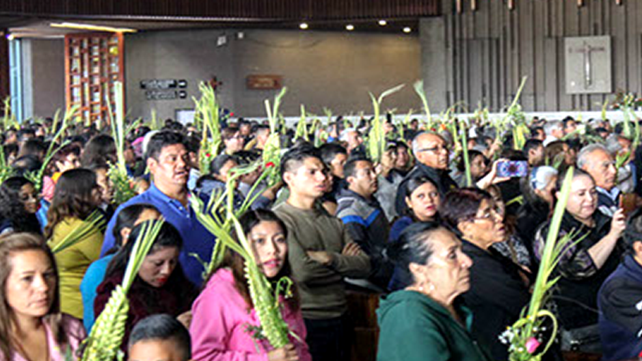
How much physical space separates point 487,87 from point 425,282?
2023 cm

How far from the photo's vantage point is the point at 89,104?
23629 millimetres

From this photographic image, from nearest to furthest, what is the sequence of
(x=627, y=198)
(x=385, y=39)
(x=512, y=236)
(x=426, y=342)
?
(x=426, y=342), (x=512, y=236), (x=627, y=198), (x=385, y=39)

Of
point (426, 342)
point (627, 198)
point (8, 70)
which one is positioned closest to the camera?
point (426, 342)

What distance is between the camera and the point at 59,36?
79.4 feet

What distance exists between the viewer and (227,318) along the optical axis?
385cm

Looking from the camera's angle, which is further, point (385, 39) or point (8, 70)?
point (385, 39)

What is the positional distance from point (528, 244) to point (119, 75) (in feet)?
61.3

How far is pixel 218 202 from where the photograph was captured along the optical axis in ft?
14.5

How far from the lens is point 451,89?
77.9ft

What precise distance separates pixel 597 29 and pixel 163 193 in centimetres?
1879

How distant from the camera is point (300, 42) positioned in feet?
81.5

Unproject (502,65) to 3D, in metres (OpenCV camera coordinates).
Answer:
(3.30, -2.11, 23.60)

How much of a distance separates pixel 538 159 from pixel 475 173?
774mm

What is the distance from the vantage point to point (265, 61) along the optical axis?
24457mm

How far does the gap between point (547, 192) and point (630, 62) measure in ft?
57.3

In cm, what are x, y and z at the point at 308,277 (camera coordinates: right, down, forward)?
(-5, 37, 491)

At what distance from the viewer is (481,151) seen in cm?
867

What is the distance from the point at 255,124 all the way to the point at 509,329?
950cm

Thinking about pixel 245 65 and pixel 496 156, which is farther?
pixel 245 65

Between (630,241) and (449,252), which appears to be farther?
(630,241)

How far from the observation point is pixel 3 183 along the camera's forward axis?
5.33 meters

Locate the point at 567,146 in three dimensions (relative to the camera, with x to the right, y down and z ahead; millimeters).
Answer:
(1588, -219, 8370)
